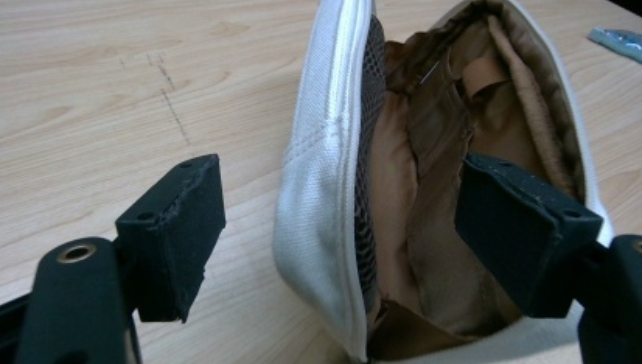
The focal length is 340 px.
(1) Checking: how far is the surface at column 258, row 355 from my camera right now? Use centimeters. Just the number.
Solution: 16.0
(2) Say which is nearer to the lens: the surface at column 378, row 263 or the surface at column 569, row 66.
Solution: surface at column 378, row 263
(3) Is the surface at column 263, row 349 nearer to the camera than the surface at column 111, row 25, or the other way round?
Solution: surface at column 263, row 349
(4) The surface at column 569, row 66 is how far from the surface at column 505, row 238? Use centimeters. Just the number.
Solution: 41.4
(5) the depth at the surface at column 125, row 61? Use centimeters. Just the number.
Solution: 27.2
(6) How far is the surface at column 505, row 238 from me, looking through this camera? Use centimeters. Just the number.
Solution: 8.3
